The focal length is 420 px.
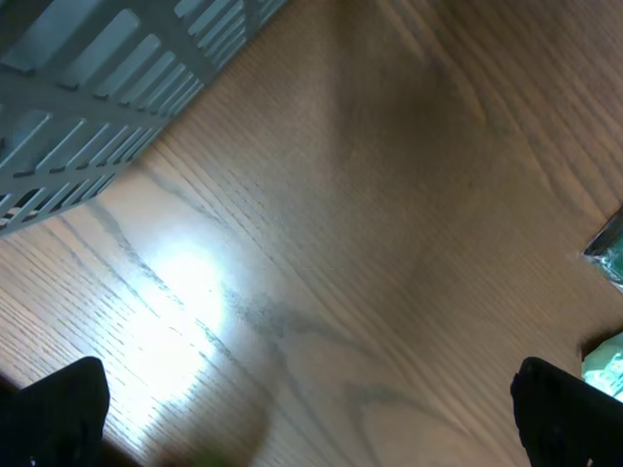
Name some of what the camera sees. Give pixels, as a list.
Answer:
- grey mesh basket (44, 91)

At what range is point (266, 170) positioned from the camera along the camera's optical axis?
11.78 inches

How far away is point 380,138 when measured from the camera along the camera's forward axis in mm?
301

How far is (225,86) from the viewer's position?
0.948 feet

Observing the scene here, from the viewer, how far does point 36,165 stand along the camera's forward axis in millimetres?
153

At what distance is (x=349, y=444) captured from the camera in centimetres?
33.4

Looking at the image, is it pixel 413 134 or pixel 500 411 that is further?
pixel 500 411

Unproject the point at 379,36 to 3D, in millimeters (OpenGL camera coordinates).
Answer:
(47, 136, -290)

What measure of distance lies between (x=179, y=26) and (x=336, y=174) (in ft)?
0.560

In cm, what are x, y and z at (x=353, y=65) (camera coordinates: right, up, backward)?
(2.9, 11.6, -29.2)

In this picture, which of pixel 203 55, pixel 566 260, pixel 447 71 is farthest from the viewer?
pixel 566 260

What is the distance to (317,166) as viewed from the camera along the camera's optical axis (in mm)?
301

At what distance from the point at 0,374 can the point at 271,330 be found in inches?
8.09

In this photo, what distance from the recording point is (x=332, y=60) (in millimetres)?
291

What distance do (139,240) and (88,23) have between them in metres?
0.215

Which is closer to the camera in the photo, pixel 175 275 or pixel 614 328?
pixel 175 275

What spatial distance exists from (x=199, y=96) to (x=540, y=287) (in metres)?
0.290

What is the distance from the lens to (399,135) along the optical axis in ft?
0.988
